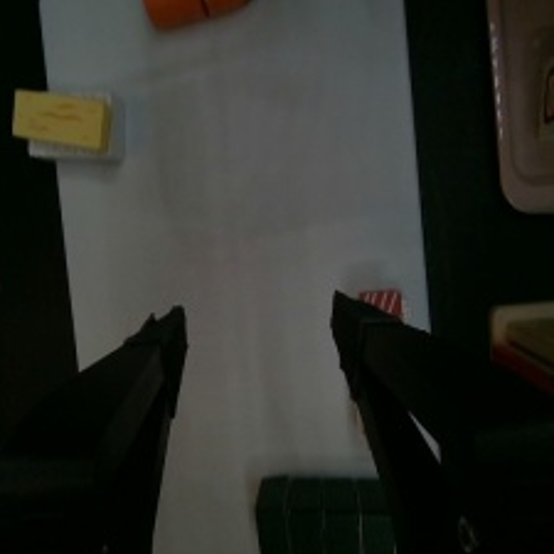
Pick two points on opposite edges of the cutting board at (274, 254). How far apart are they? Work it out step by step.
Physical size ~ 27.3 cm
Endpoints: (66, 272), (422, 243)
Apparent size = sqrt((422 - 66)**2 + (272 - 243)**2) = 357 px
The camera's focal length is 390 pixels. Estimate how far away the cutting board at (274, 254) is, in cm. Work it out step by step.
Depth = focal length * physical size / apparent size = 390 * 27.3 / 357 = 29.8 cm
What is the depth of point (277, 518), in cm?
26.6
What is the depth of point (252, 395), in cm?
29.2
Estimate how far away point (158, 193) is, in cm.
30.0
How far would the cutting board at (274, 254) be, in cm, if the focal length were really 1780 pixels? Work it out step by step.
Depth = focal length * physical size / apparent size = 1780 * 27.3 / 357 = 136.1 cm
